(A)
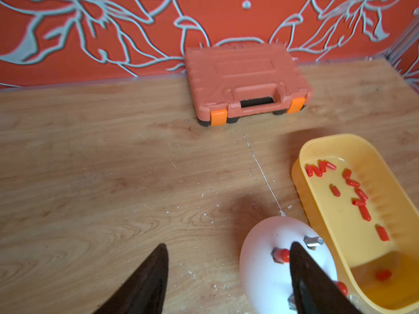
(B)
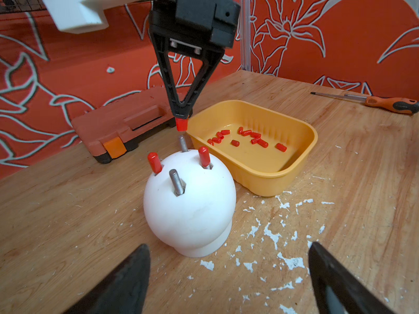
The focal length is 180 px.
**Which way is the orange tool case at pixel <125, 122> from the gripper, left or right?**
Relative to the end effector, the orange tool case at pixel <125, 122> falls on the left.

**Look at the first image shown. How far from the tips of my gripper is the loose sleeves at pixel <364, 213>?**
The gap from the gripper tips to the loose sleeves at pixel <364, 213> is around 35 cm.

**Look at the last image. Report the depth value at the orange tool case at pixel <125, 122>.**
In camera coordinates, the orange tool case at pixel <125, 122> has a depth of 42 cm.

